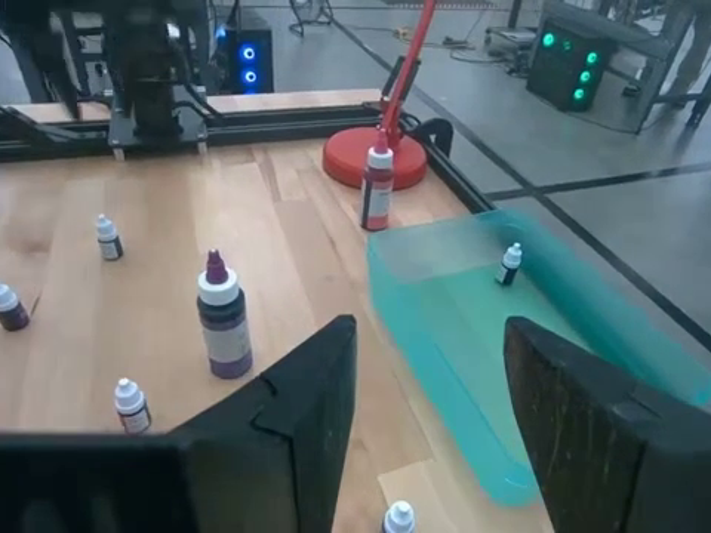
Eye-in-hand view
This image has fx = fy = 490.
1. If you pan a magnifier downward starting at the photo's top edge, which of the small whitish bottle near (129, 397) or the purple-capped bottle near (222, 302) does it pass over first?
The purple-capped bottle.
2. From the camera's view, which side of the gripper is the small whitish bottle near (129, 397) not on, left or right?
Right.
